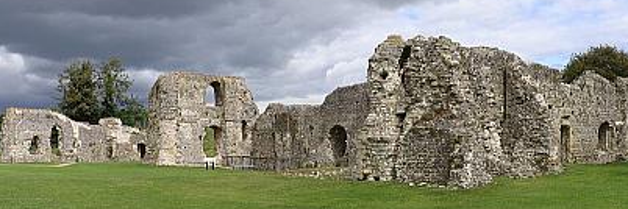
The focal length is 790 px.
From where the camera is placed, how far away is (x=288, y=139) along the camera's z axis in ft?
141

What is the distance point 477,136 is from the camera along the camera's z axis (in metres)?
22.8

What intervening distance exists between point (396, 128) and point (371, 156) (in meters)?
1.24

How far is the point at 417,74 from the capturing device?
80.1 feet

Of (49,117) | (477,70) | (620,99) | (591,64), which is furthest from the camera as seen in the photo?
(591,64)

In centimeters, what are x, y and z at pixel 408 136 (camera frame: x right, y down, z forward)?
(277, 94, 2368)

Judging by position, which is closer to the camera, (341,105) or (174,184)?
(174,184)

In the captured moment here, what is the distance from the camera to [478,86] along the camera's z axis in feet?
85.6

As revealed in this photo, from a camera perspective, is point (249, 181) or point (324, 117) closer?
point (249, 181)

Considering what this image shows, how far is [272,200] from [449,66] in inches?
296

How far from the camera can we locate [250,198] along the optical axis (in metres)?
19.7

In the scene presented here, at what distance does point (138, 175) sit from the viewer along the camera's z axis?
2709 cm

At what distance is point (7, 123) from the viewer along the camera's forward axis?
45237 mm

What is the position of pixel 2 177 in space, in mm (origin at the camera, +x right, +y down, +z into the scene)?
(-9619, 2248, 23974)

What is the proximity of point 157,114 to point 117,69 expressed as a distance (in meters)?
30.5

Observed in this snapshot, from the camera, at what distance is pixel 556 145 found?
2871 centimetres

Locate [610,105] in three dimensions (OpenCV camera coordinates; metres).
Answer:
(13.79, 0.03, 38.17)

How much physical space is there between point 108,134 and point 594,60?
35.3 meters

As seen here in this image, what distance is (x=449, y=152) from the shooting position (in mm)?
22394

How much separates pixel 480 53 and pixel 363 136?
667cm

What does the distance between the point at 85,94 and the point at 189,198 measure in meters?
50.7

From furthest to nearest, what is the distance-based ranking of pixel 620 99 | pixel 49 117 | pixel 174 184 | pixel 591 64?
pixel 591 64, pixel 49 117, pixel 620 99, pixel 174 184

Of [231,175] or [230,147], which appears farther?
[230,147]
